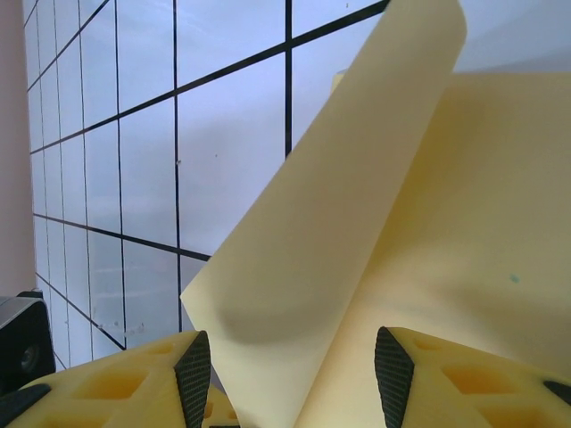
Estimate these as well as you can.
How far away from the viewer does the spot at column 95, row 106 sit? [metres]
0.332
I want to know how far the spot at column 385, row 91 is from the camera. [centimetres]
8.3
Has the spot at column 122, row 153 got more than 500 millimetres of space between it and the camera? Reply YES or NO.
NO
